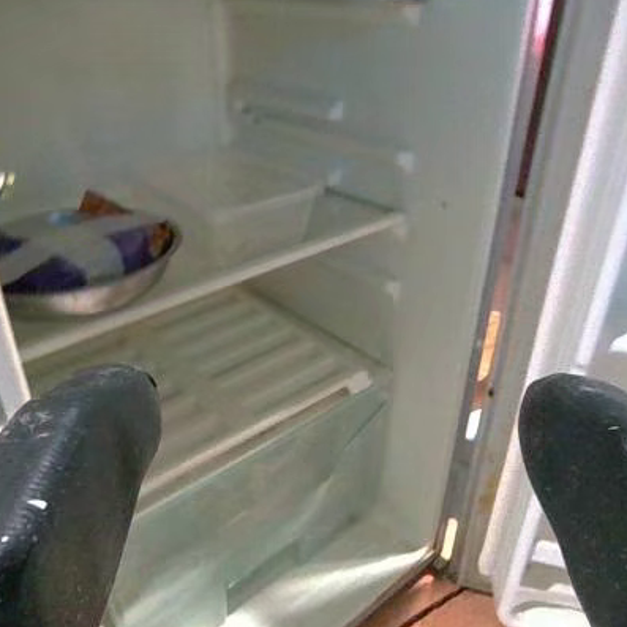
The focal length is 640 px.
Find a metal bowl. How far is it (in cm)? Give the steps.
Pixel: (105, 297)
Edge pixels: (25, 315), (168, 260)
Apparent span = √((168 - 25)² + (315 - 260)²) = 153 px
True span ≈ 10.3 cm
Depth = focal length · true span / apparent span = 640 · 10.3 / 153 = 43.1 cm
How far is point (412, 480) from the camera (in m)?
0.756
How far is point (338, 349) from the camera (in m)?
0.698
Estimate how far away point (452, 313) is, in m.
0.617
